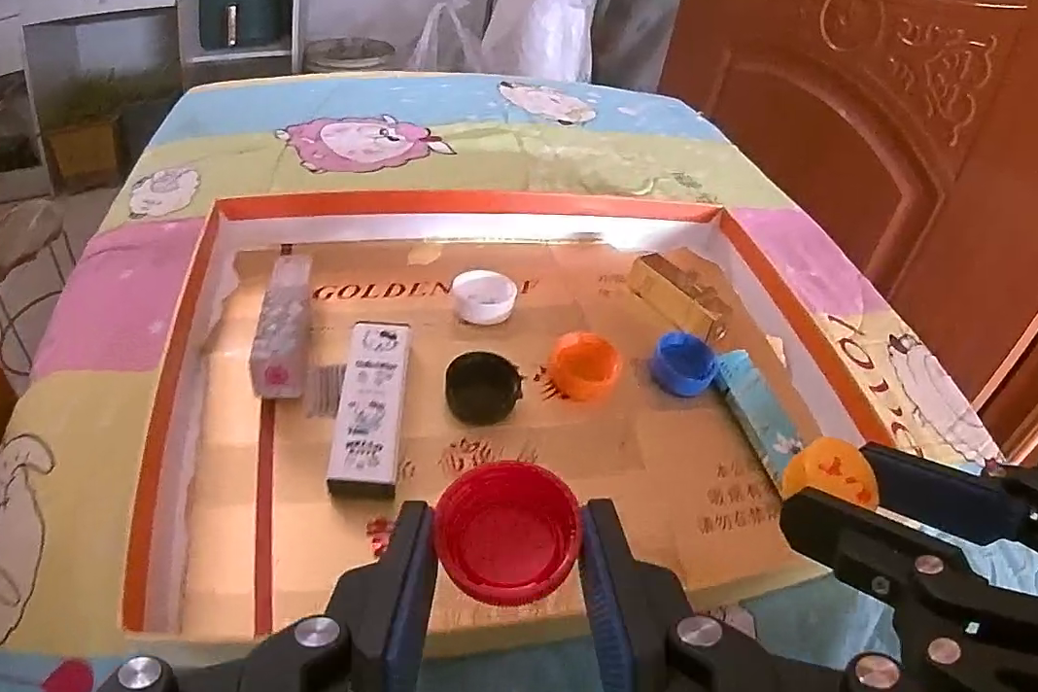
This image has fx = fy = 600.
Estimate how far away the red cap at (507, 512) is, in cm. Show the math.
Actual span: about 3.0 cm
Edge pixels: (507, 460), (507, 607)
Span in the image = 607 - 460 = 147 px
Depth = focal length * actual span / span in the image = 600 * 3.0 / 147 = 12.2 cm
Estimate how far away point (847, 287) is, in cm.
38.2
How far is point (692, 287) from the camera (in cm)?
29.7
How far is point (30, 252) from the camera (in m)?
0.838
